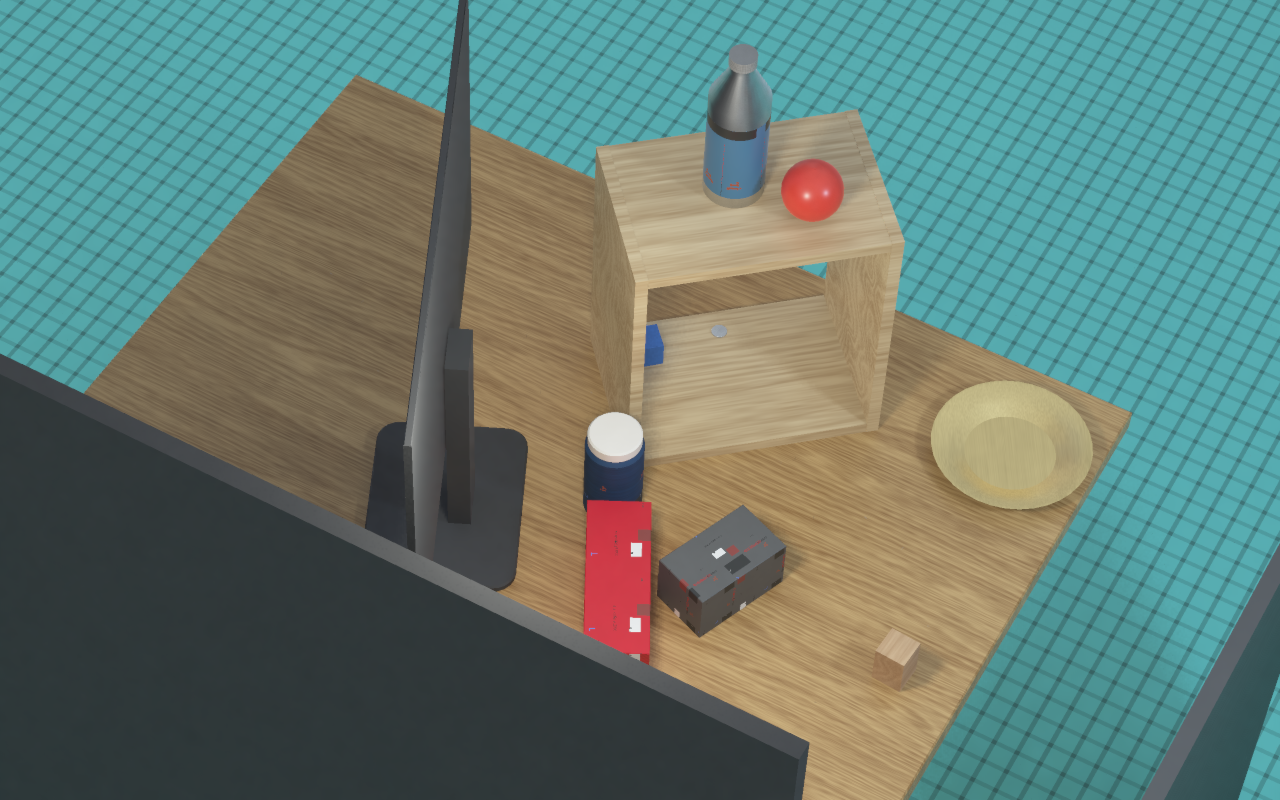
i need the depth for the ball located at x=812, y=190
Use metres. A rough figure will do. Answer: 3.5
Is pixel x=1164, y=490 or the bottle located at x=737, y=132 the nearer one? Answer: bottle located at x=737, y=132
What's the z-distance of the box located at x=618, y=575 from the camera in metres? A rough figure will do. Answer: 3.5
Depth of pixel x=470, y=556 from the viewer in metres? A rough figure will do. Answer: 3.6
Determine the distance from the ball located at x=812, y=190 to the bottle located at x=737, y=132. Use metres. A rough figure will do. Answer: 0.1
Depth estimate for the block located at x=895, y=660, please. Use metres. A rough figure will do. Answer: 3.5
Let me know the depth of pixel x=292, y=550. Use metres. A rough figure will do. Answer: 3.0
